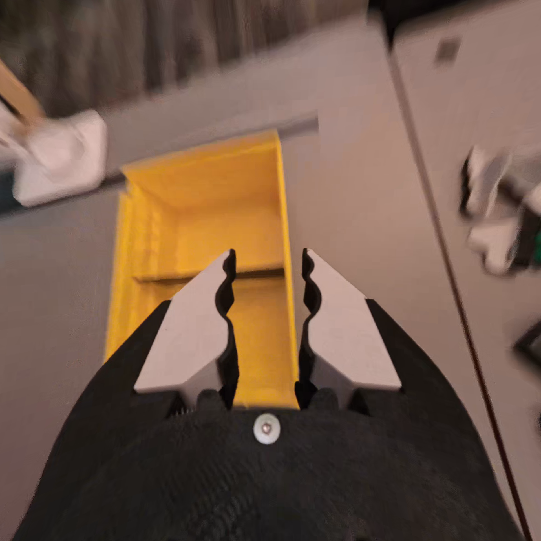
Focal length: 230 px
What depth does the camera see the surface at 436,91 at? No need to be exact. -> approximately 36 cm
Which lies at the greater depth: the dark divider at 257,271 or the yellow bin at 205,222? -> the yellow bin
Okay, how far behind the surface at 363,180 does the surface at 23,74 sit? No need to be exact. -> approximately 164 cm
